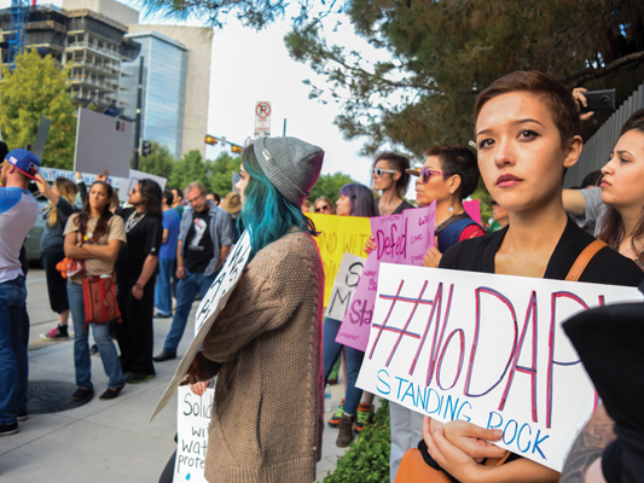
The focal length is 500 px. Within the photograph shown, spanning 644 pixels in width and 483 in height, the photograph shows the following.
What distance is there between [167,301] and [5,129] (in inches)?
969

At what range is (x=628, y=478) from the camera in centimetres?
49

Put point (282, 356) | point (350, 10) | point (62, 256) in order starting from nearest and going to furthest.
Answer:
point (282, 356) → point (350, 10) → point (62, 256)

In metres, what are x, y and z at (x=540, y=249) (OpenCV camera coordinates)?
(0.59, 0.02, 1.36)

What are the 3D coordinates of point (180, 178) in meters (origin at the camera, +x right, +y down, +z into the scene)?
(-16.10, -7.22, 56.88)

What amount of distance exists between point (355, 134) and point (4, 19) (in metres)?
78.4

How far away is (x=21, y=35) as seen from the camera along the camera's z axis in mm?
69037

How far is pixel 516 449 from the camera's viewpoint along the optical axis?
42.9 inches

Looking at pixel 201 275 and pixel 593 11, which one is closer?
pixel 593 11

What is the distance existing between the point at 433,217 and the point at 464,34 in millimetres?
2488

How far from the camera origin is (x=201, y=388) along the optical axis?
6.54 feet

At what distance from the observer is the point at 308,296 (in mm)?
1787

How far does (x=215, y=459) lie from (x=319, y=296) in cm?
67

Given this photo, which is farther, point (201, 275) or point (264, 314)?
point (201, 275)

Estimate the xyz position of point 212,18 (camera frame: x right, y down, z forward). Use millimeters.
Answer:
(-841, -1704, 3819)

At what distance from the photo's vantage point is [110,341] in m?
4.40

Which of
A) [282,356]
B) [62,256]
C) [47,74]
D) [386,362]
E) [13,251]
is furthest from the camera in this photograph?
[47,74]

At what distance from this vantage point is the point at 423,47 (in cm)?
636

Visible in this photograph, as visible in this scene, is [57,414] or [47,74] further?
[47,74]

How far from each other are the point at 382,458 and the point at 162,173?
61.4 meters

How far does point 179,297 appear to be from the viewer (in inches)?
239

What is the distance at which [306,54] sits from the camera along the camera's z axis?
7.75 meters

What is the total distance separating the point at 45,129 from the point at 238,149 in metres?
13.5
